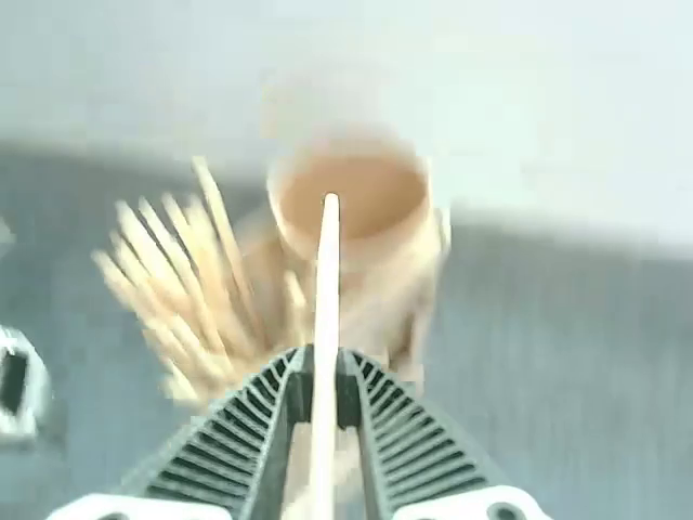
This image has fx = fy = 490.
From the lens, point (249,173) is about 20.4 inches away.
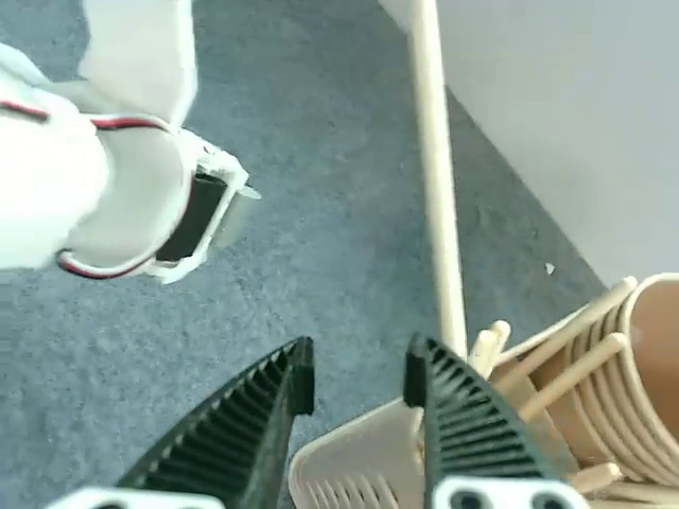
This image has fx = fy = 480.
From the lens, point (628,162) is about 15.6 inches away.
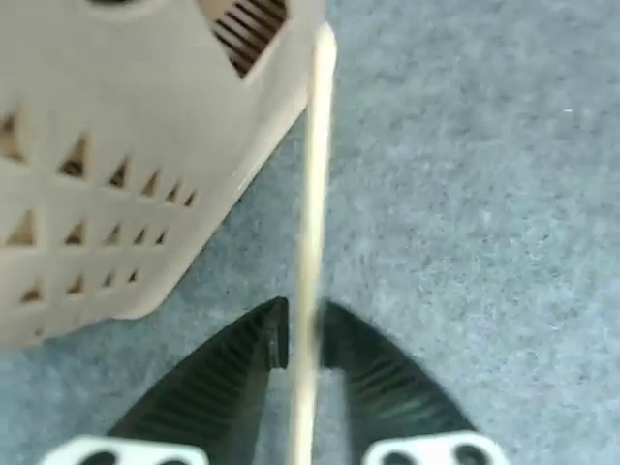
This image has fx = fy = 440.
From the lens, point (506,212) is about 7.2 inches away.
